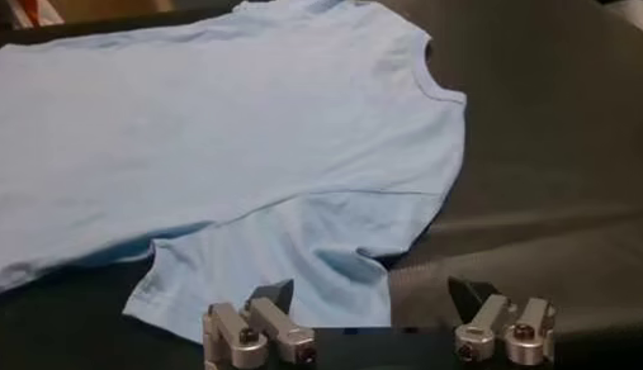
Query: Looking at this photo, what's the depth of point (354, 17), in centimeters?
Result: Approx. 55.5 centimeters.
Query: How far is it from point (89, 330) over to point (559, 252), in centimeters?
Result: Approx. 29.5 centimeters.
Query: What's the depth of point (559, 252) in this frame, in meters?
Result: Approx. 0.253 meters.
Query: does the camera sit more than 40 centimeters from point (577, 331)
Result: No.
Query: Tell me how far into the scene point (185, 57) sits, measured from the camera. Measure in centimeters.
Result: Approx. 53.1 centimeters.
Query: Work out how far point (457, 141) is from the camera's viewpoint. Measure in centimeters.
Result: Approx. 34.1 centimeters.
